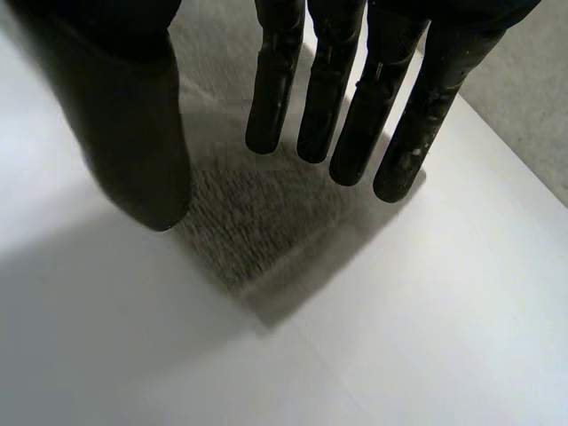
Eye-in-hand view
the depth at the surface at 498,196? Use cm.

40.1 centimeters

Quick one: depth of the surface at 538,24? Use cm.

47.4 centimeters

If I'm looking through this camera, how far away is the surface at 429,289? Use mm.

254 millimeters

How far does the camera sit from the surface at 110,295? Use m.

0.162 meters

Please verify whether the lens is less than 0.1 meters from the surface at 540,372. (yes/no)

No

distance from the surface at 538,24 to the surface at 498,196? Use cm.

26.9 centimeters

